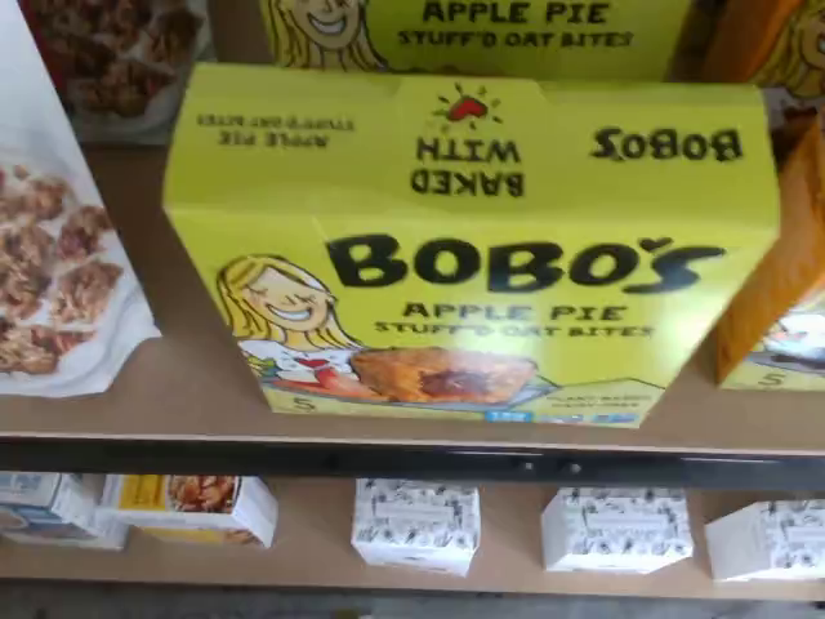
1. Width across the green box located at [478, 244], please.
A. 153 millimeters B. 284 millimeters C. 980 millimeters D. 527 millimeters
A
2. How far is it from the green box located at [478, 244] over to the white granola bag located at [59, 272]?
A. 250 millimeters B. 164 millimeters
B
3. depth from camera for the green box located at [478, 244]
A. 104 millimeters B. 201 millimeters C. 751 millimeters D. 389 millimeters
B
